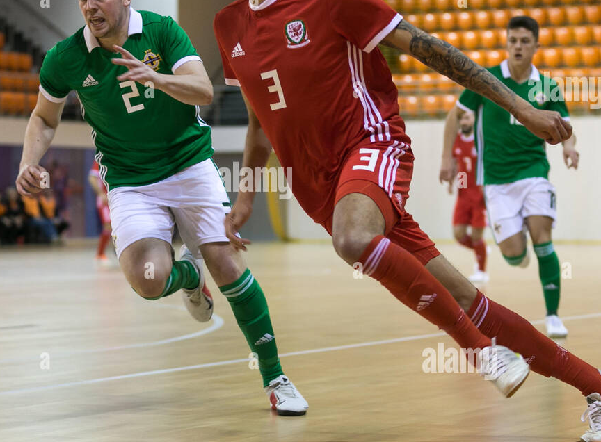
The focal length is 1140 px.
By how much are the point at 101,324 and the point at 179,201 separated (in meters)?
4.05

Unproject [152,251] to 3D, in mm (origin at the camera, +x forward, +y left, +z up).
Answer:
(5461, 708, -145)

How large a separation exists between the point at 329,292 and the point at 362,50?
8.36m

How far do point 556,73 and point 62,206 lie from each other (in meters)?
12.0

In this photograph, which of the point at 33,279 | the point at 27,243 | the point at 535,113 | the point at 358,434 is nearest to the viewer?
the point at 535,113

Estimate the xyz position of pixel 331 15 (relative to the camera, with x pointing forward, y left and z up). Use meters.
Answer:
(4.59, -0.12, 0.82)

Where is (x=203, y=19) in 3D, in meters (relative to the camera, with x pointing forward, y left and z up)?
(28.27, 2.40, 4.99)

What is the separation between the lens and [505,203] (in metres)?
8.73

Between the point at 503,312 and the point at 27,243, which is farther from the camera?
the point at 27,243

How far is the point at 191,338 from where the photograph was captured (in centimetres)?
849

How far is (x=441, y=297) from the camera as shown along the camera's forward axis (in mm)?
4115

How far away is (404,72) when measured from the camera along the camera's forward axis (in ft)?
91.7

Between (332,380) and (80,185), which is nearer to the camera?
(332,380)

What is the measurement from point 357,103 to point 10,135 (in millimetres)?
21218

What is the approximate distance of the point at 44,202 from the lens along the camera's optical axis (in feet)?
85.0

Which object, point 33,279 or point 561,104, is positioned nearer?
point 561,104

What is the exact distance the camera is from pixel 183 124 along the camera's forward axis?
224 inches

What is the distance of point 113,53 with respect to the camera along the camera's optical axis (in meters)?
5.55

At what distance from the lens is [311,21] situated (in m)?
4.62

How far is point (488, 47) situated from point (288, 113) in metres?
22.8

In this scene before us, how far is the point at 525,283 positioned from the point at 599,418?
9.69m

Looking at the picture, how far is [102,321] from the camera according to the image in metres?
9.71

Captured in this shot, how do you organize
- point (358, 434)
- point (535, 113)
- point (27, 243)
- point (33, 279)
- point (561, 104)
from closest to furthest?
point (535, 113) < point (358, 434) < point (561, 104) < point (33, 279) < point (27, 243)
